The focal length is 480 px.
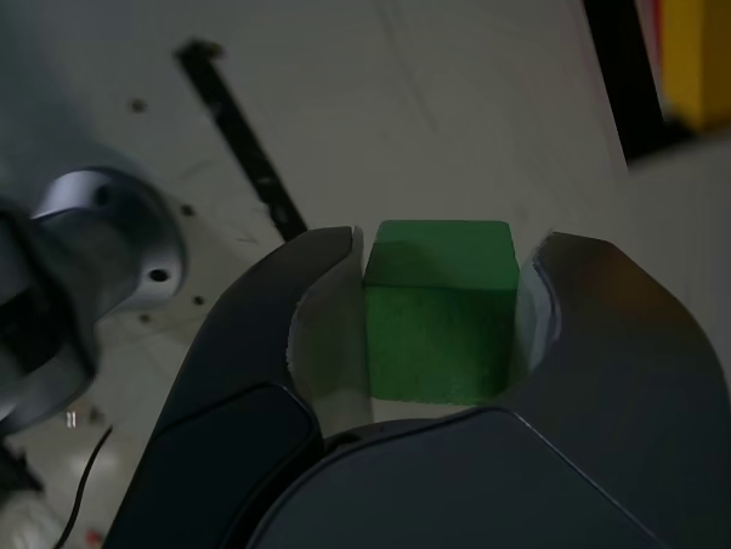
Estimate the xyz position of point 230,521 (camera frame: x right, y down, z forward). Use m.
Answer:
(-0.016, 0.030, 0.057)

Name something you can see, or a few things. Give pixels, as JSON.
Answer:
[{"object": "yellow cube", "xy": [704, 52]}, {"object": "green cube", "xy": [438, 315]}]

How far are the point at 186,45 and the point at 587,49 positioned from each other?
0.201 meters

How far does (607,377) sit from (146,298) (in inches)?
12.87

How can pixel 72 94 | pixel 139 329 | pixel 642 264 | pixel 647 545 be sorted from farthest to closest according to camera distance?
pixel 139 329 → pixel 72 94 → pixel 642 264 → pixel 647 545

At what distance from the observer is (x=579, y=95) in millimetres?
216

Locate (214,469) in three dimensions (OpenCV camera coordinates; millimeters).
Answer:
(-20, 26, 62)

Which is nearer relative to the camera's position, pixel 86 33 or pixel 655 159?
pixel 655 159

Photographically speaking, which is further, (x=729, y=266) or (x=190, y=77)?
(x=190, y=77)

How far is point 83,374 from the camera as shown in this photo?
265 millimetres

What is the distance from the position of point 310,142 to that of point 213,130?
60mm

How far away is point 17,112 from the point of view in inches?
12.01

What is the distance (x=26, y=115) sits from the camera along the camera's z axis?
305 mm

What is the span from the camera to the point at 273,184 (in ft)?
0.919

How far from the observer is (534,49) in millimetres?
212

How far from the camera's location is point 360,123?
0.249 metres

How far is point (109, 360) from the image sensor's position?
40.2 cm

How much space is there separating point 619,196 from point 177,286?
275mm
